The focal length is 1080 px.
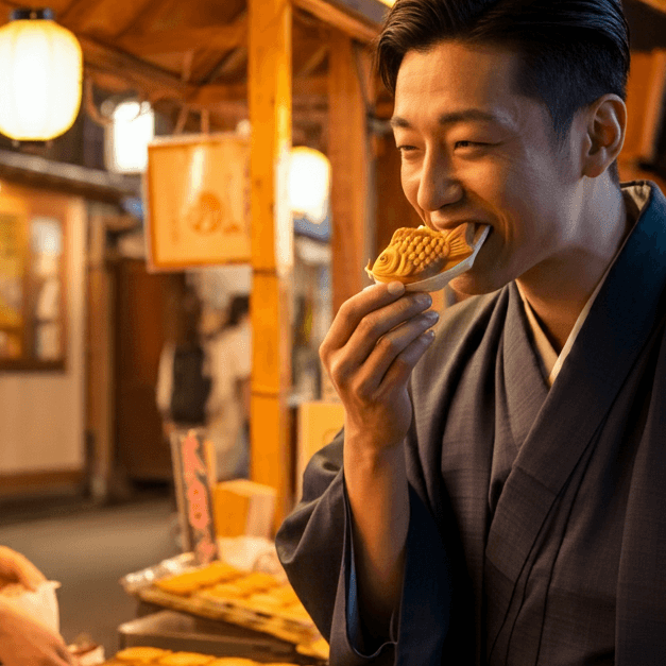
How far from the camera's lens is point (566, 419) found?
1.93 meters

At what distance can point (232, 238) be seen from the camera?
5438mm

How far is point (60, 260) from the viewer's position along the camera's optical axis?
15.7m

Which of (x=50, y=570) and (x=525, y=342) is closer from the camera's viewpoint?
(x=525, y=342)

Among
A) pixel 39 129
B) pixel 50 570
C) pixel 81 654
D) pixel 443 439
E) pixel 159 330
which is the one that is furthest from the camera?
pixel 159 330

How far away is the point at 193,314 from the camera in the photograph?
1625cm

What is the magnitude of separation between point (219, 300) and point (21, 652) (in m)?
10.2

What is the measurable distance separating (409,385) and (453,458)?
0.77 ft

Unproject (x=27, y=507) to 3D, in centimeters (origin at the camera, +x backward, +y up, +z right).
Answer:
(-1458, -238, -419)

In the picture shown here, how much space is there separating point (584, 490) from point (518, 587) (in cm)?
22

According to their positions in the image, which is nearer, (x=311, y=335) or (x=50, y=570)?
(x=50, y=570)

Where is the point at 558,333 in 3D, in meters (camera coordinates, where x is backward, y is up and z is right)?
(-2.10, 0.00, 0.43)

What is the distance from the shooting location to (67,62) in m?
5.15

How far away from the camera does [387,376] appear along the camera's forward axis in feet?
6.12

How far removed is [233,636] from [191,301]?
1169cm

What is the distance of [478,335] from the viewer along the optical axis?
2294 millimetres

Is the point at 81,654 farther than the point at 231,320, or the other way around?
the point at 231,320

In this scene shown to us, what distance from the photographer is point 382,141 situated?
8.33 meters

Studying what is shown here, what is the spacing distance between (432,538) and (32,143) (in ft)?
13.5

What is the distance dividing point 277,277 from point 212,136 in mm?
802

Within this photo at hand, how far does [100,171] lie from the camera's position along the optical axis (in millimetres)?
15014

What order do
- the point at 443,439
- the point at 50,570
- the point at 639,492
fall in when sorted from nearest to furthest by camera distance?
the point at 639,492 → the point at 443,439 → the point at 50,570

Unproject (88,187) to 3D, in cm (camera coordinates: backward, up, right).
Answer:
(-1479, 199, -334)
